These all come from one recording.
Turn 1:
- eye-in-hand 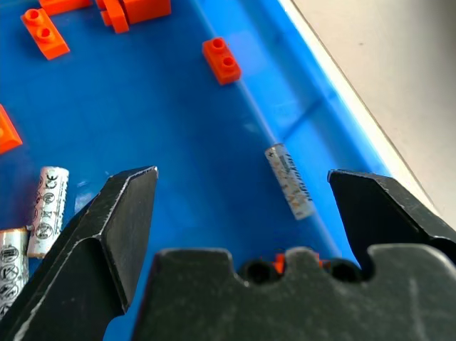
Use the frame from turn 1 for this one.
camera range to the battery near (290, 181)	16 cm.
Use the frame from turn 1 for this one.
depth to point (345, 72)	21 cm.
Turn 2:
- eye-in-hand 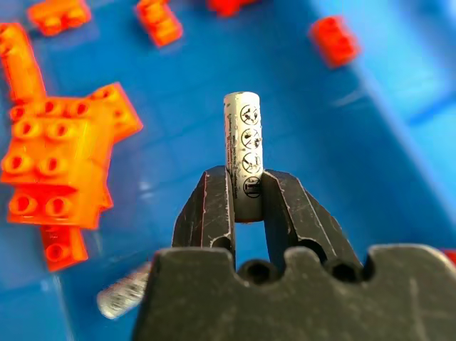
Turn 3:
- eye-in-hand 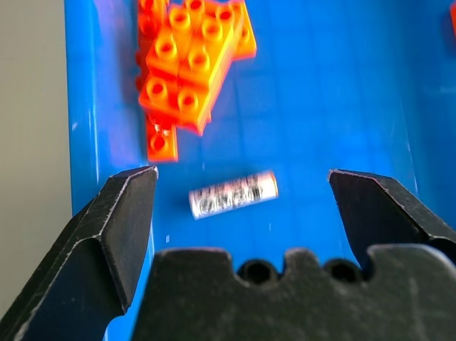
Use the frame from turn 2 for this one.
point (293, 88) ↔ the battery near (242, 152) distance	9 cm.
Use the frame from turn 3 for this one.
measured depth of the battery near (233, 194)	14 cm.
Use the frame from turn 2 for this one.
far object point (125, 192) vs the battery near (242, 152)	Point (125, 192).
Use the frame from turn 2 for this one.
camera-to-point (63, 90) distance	17 cm.
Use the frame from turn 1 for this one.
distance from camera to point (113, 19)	18 cm.
